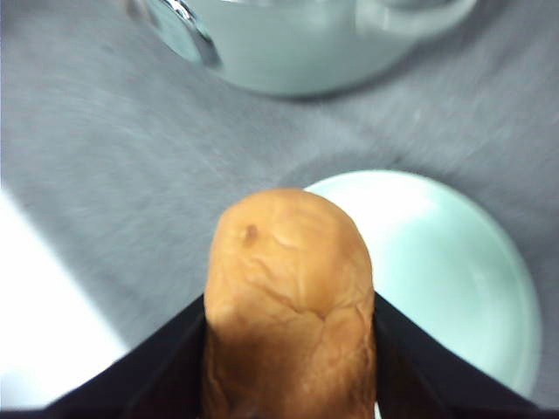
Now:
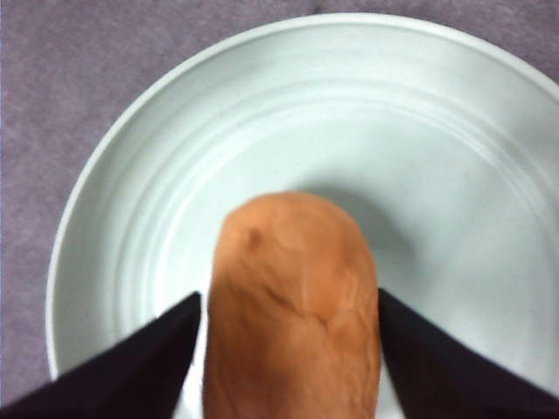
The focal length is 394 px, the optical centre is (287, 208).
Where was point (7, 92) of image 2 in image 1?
[222, 151]
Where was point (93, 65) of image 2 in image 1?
[276, 152]
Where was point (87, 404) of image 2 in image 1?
on the gripper
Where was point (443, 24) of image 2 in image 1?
[458, 185]
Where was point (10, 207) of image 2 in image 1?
[209, 212]
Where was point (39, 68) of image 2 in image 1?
[244, 144]
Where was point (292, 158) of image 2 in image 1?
[373, 229]
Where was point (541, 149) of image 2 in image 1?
[488, 257]
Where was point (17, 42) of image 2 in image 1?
[234, 126]
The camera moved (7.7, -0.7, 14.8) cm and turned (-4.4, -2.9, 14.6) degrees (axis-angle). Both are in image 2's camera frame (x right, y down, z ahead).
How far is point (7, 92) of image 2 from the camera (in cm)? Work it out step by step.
Same point in image 1: (222, 151)
Lens distortion: small
Corrected for the turn = (222, 151) rotated by (4.4, 2.9, -14.6) degrees = (225, 137)
Disparity in x = 225 - 7 = 218 px
Pixels from centre = 225 - 287 = -62 px
Depth = (focal length × move right - pixels from centre × move ahead) / disparity = (394 × 7.7 - (-62) × 14.8) / 218 = (3033.8 - (-917.6)) / 218 = 3951.4 / 218 = 18.1 cm
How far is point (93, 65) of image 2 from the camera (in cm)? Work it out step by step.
Same point in image 1: (276, 152)
Lens distortion: small
Corrected for the turn = (276, 152) rotated by (4.4, 2.9, -14.6) degrees = (278, 123)
Disparity in x = 278 - 93 = 185 px
Pixels from centre = 278 - 287 = -9 px
Depth = (focal length × move right - pixels from centre × move ahead) / disparity = (394 × 7.7 - (-9) × 14.8) / 185 = (3033.8 - (-133.2)) / 185 = 3167 / 185 = 17.1 cm
